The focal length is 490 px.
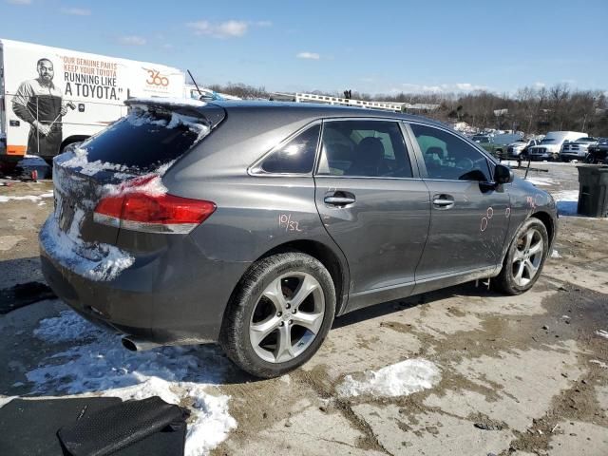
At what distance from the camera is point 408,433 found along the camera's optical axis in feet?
8.84

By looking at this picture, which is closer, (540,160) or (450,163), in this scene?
(450,163)

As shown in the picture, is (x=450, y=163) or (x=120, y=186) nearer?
(x=120, y=186)

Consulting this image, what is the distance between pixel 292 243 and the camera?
3.04 metres

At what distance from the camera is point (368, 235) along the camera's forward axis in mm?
3344

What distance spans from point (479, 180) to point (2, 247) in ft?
16.7

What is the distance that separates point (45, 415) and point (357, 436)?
165 centimetres

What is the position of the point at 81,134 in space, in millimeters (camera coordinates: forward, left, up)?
(10672, 4840, 2033)

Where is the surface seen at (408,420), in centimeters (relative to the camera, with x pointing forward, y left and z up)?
(281, -59, -110)

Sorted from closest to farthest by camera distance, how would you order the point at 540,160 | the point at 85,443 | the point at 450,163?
the point at 85,443 → the point at 450,163 → the point at 540,160

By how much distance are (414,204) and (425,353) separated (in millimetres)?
1102

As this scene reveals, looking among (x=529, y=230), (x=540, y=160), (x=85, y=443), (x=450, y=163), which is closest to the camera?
(x=85, y=443)

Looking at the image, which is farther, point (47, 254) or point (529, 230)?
point (529, 230)

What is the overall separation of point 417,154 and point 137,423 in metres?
2.69

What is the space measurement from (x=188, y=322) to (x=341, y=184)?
4.29 ft

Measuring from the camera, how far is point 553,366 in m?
3.59

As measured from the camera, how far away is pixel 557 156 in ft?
113

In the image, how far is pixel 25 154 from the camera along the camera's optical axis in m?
10.2

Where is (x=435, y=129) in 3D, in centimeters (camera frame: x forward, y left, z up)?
(411, -110, 82)

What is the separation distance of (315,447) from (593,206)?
31.3 feet

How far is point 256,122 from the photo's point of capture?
3.02 meters

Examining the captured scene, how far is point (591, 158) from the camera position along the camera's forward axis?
101 feet

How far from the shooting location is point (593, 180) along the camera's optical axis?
9992mm
